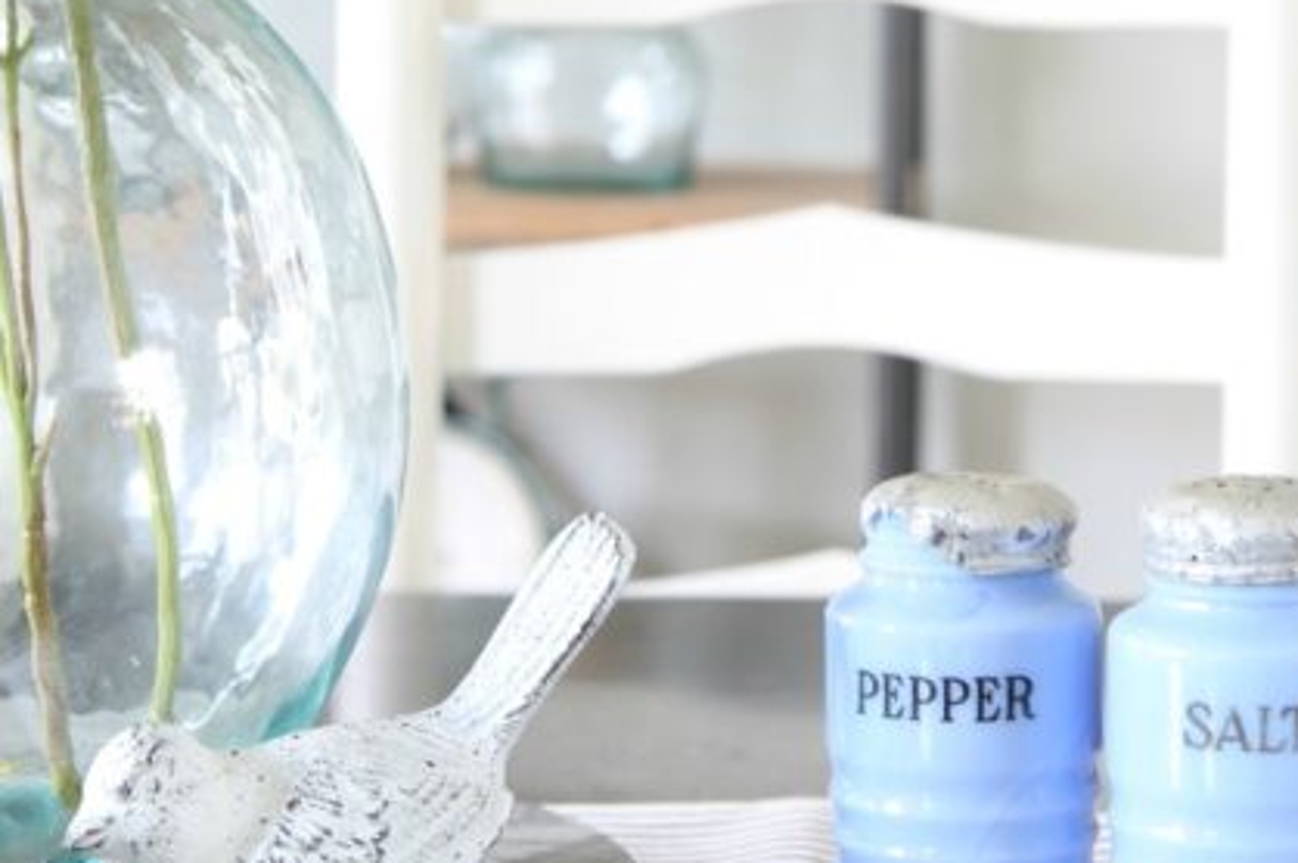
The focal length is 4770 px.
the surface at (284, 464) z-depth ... 45.0 in.
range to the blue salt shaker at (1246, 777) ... 43.4 in.
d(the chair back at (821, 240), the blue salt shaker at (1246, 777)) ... 30.3 in.
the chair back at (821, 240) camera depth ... 73.3 in.
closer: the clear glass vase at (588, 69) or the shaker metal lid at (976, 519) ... The shaker metal lid.
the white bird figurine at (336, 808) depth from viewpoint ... 43.0 in.
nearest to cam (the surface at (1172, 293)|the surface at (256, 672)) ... The surface at (256, 672).
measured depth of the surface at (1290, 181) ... 70.5 in.
